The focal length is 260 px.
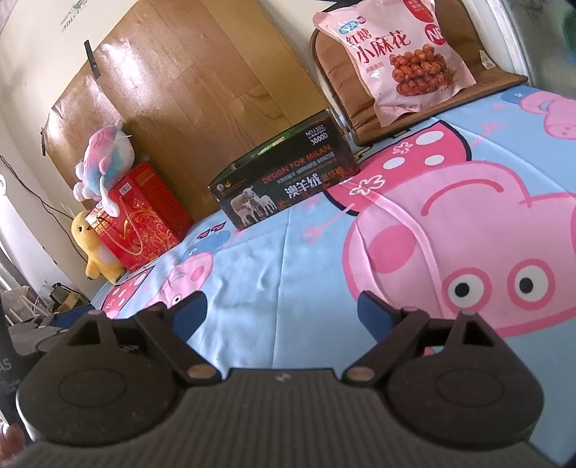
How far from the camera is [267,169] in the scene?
355 millimetres

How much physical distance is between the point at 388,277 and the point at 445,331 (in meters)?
0.106

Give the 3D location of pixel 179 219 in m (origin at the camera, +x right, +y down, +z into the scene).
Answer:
(-0.243, -0.029, 0.618)

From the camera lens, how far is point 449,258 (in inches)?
6.22

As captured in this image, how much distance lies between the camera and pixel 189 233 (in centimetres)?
59.1

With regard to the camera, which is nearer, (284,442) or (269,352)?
(284,442)

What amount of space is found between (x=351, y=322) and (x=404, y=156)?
8.97 inches

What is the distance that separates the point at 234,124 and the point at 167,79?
191 mm

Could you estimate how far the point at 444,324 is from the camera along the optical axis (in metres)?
0.078

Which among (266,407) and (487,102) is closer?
(266,407)

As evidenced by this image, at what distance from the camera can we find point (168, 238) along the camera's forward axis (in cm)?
58.2

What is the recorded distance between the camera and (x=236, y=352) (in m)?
0.209

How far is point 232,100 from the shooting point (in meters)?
0.509

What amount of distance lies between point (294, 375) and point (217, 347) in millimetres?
193

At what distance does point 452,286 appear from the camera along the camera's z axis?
14.2 cm

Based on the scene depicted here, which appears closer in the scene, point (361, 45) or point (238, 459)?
point (238, 459)

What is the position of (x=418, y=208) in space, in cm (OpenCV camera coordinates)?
(12.1, -2.0, 21.3)

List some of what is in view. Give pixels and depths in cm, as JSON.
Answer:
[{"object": "black open-topped box", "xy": [288, 180], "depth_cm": 35.8}, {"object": "pastel plush toy", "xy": [101, 158], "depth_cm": 46.9}, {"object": "large pink snack bag", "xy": [396, 58], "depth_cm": 34.2}, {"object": "yellow plush chick", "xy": [94, 248], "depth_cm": 61.0}, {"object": "red gift bag", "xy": [140, 216], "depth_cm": 55.3}]
